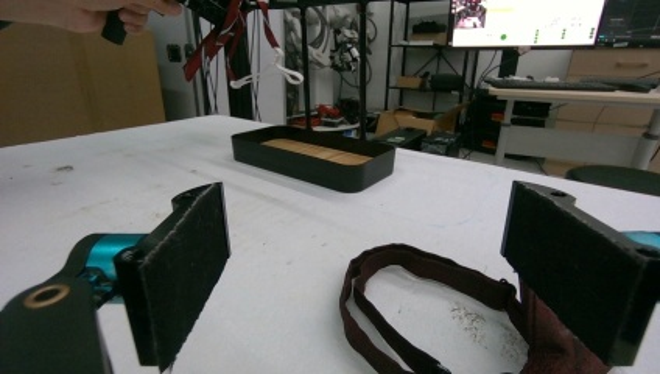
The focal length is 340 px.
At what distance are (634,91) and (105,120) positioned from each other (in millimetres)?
2377

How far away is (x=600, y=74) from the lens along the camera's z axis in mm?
1934

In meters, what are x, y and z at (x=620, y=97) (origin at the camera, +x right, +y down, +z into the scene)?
(0.979, -0.300, 1.132)

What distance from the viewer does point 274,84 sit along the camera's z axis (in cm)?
248.8

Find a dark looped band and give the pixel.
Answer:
[421,304]

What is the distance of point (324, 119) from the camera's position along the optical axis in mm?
2953

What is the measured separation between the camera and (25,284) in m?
0.205

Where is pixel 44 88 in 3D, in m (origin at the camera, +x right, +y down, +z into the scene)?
(-1.307, -0.450, 1.537)

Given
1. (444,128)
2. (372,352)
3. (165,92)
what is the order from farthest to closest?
(444,128) → (165,92) → (372,352)

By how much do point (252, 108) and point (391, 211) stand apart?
1.428 metres

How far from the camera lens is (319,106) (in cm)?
298.0

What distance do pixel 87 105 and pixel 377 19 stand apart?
8.199ft

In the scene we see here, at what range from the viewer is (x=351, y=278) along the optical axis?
0.635 ft

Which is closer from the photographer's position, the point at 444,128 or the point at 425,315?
the point at 425,315

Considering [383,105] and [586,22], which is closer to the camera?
[586,22]

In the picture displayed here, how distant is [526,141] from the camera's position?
1677mm

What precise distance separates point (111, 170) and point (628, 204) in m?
0.553

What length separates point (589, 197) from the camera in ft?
1.112
